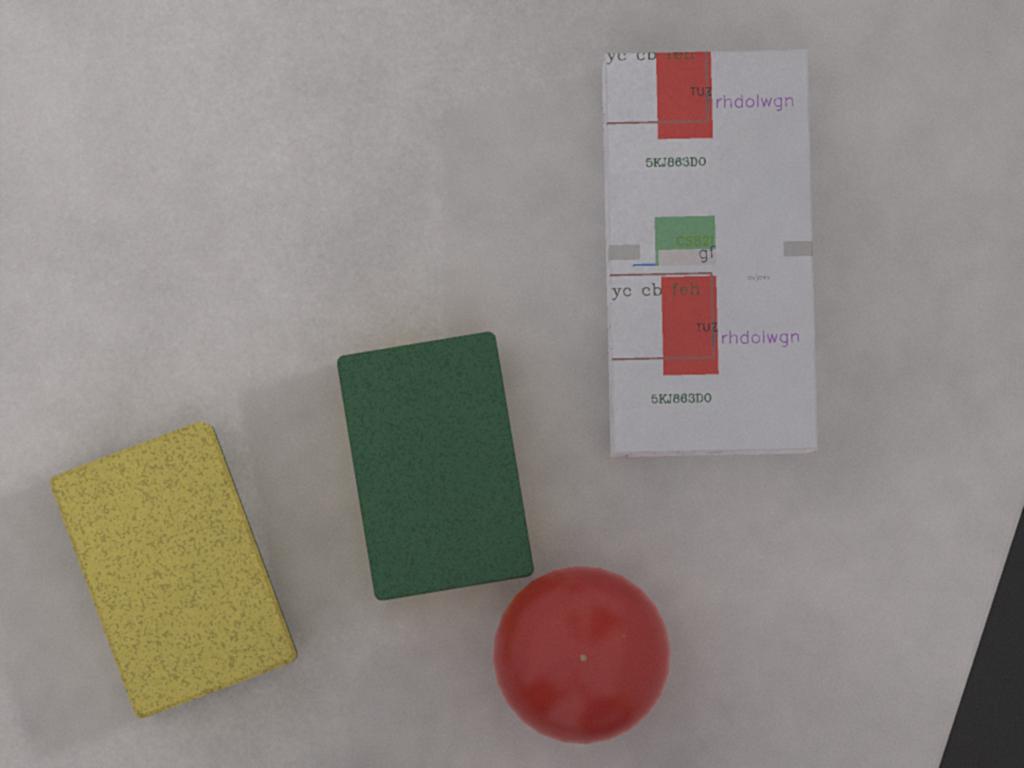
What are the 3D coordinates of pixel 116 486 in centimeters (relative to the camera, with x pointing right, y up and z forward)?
(-16.9, -4.4, 150.1)

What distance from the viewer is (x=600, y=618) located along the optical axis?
146.6 cm

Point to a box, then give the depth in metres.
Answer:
(709, 253), 1.481 metres

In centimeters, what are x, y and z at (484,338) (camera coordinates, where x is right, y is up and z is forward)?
(-1.2, 2.0, 150.5)

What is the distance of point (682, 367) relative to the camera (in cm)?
147.8

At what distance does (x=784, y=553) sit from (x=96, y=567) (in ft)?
0.980

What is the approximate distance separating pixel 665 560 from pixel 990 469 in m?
0.148

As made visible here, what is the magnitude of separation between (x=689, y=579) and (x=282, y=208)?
0.242 m

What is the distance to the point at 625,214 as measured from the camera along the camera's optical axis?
1.482 metres

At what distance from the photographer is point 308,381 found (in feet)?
5.046

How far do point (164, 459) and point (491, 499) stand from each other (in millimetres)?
141

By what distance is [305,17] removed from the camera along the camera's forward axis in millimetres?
1546

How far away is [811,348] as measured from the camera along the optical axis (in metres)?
1.479

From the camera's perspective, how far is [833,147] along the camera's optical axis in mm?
1542

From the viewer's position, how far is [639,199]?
1.482m
